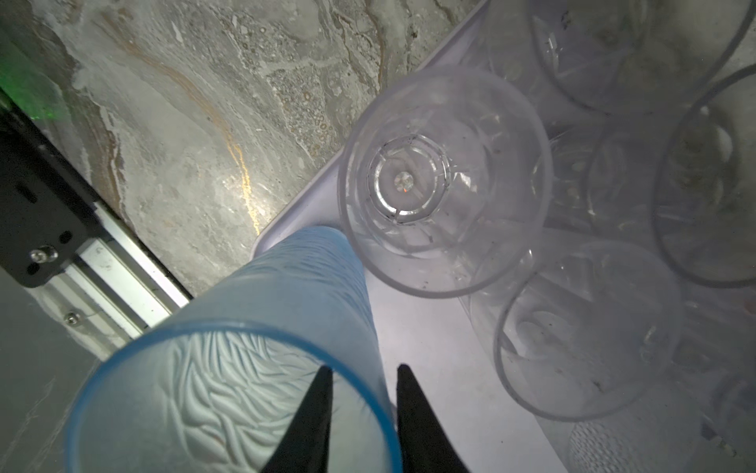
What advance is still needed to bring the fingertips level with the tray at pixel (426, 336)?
0.095 meters in the pointing direction.
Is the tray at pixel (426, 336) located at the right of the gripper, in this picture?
yes
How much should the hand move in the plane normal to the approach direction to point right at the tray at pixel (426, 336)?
The gripper should go 0.047 meters right and 0.078 meters down.
